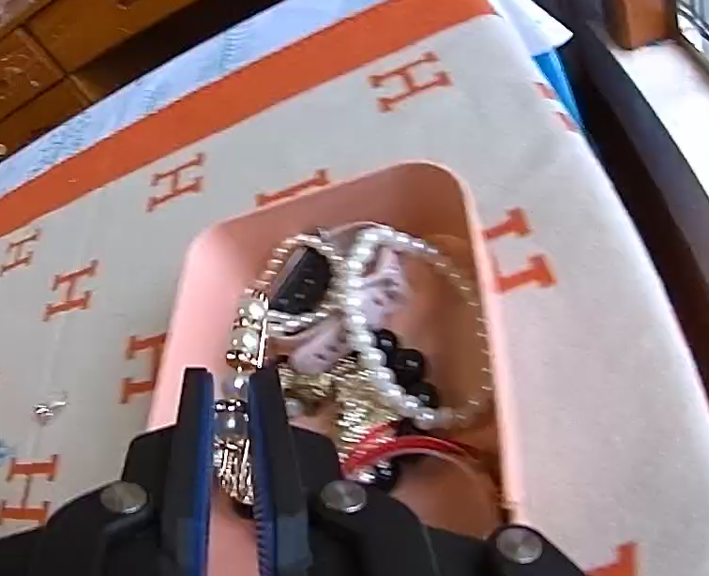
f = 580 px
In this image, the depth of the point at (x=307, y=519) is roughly 3.1 inches.
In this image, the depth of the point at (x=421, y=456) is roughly 7.8 inches.
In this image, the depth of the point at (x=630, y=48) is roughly 30.3 inches.
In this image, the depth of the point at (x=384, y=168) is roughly 9.2 inches.
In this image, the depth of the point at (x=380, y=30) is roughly 15.3 inches.
